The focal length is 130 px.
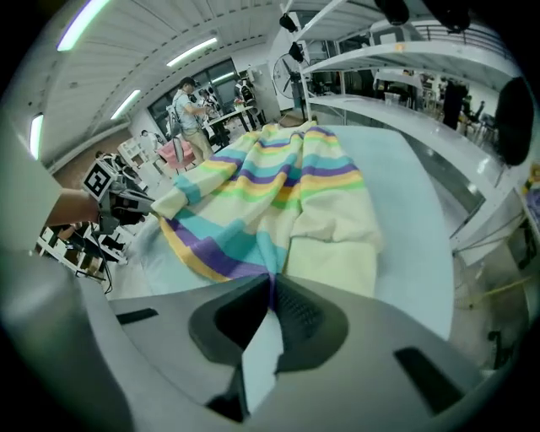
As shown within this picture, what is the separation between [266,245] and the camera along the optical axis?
0.14m

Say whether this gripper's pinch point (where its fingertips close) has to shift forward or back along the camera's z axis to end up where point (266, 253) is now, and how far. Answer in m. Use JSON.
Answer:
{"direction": "forward", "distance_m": 0.027}

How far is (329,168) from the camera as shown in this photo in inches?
6.98

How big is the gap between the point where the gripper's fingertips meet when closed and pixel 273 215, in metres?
0.07

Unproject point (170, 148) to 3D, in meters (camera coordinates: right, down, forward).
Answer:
(-2.285, -1.447, 2.254)

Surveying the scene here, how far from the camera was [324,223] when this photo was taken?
0.448 ft

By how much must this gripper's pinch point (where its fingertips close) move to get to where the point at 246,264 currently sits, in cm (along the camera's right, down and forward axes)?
(-2.1, 0.6, 3.0)

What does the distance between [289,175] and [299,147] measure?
0.10m

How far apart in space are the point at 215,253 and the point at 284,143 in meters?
0.32

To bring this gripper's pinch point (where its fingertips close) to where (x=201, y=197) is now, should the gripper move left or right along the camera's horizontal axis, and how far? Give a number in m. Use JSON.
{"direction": "left", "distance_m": 0.141}

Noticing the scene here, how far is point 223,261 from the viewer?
14.1cm

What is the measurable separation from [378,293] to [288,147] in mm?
312

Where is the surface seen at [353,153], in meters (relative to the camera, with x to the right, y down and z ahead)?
(0.175, -0.127, 0.230)

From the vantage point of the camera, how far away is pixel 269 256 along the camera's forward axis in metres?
0.13

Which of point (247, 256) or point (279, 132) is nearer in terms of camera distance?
point (247, 256)

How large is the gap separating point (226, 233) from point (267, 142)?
1.104 feet

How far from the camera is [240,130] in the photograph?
3.74m

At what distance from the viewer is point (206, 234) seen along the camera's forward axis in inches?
6.80

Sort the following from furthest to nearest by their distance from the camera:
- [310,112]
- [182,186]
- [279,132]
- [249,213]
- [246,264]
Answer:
[310,112], [279,132], [182,186], [249,213], [246,264]

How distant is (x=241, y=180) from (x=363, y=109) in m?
1.02

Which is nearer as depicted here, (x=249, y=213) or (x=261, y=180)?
(x=249, y=213)

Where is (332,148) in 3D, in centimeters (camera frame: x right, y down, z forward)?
(11.5, -12.4, 21.5)

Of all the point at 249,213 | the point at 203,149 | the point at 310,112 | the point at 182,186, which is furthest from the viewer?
the point at 203,149

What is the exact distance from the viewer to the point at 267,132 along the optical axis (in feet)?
1.36

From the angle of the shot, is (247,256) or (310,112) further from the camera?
(310,112)

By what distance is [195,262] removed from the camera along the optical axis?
5.43 inches

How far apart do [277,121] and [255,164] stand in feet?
12.99
